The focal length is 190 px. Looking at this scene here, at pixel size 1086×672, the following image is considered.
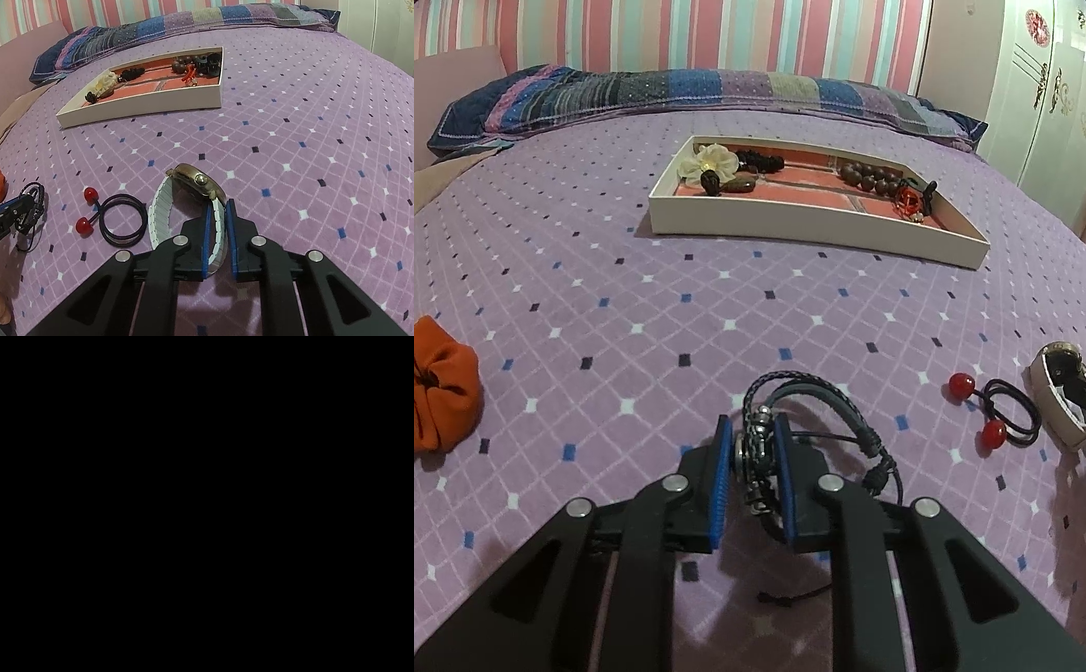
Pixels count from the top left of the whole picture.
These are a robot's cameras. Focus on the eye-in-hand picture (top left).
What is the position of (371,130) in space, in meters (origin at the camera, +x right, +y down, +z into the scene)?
(0.225, -0.049, 0.175)

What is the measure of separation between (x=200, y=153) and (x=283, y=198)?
92 mm

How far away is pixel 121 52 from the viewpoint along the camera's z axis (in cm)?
79.3

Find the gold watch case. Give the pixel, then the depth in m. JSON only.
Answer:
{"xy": [198, 182], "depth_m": 0.118}

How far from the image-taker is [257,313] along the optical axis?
8.6 cm

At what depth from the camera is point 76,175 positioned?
19.2 cm

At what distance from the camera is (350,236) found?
0.339 ft

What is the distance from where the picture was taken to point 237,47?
0.46 meters

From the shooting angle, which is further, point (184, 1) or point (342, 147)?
point (184, 1)

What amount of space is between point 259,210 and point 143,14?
178.8 centimetres

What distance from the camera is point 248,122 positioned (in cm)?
21.5

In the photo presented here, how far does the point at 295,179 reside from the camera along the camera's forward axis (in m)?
0.15

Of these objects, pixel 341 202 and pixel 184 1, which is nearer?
pixel 341 202

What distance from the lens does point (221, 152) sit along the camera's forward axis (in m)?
0.18

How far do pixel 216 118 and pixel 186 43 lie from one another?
0.56 metres

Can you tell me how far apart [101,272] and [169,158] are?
144 mm

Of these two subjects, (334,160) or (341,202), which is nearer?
(341,202)

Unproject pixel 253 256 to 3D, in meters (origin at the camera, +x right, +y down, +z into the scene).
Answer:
(0.019, 0.037, 0.069)
